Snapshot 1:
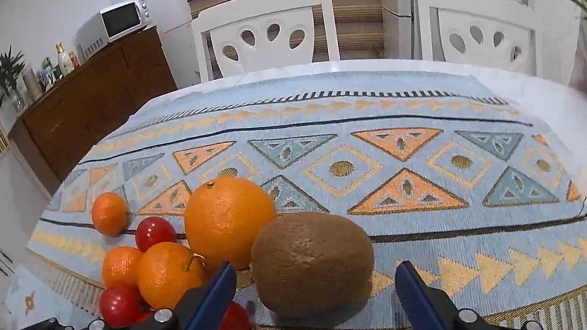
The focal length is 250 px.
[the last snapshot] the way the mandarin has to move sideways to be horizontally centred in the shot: right.
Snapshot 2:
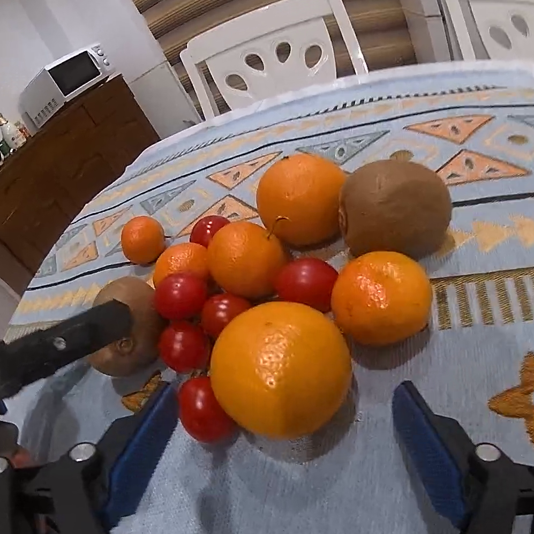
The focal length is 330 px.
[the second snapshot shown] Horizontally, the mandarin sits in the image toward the right.
